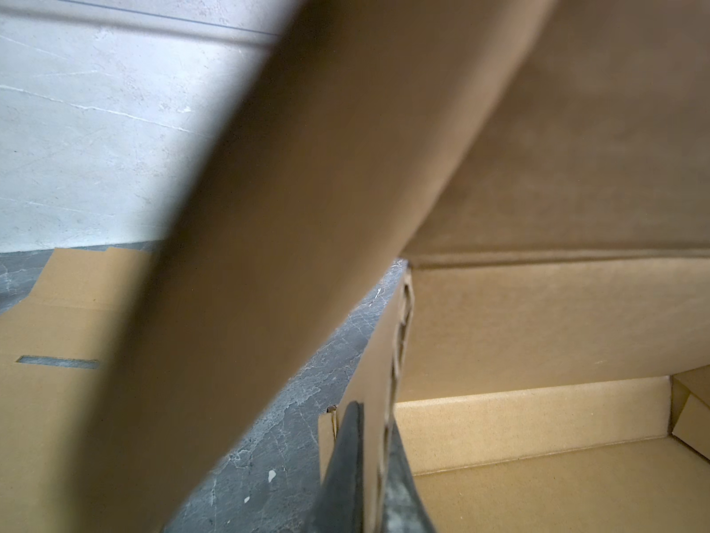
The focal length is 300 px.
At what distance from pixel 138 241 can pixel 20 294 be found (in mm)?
126

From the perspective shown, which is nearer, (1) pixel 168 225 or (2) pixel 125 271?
(2) pixel 125 271

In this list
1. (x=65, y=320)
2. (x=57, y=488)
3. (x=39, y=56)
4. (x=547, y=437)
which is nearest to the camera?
(x=57, y=488)

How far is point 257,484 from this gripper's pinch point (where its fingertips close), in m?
0.14

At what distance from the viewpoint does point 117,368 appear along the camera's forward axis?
0.801ft

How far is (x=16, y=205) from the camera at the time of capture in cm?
34.5

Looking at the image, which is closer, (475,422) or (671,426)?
(475,422)

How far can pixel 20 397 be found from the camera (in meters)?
0.22

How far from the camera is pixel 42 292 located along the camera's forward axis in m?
0.29

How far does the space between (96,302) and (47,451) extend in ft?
0.43

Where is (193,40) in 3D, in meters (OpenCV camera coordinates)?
(-0.174, -0.229, 0.320)

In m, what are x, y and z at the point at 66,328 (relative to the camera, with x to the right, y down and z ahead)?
(-0.240, 0.048, 0.263)

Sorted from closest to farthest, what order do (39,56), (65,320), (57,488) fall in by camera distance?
(57,488)
(65,320)
(39,56)

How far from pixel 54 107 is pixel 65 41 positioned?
0.06 m

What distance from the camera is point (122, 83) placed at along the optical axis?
0.32m

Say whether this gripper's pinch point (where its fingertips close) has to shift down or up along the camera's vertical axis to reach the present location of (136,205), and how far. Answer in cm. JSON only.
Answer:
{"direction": "up", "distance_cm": 11.9}

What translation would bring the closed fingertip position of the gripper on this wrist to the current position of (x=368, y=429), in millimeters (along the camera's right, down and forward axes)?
(0, -9, -21)

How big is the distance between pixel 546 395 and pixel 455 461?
8.1cm

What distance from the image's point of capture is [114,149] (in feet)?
1.14

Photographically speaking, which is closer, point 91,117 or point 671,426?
point 671,426

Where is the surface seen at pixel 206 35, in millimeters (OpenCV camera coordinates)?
(-161, -235, 321)

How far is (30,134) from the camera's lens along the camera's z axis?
1.045ft

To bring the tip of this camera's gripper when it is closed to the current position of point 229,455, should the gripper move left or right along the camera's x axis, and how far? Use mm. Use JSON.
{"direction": "left", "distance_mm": 83}

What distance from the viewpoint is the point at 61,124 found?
322mm

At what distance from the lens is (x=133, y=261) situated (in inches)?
11.81

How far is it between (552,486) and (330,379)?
0.560 feet

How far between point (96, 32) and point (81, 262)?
211 millimetres
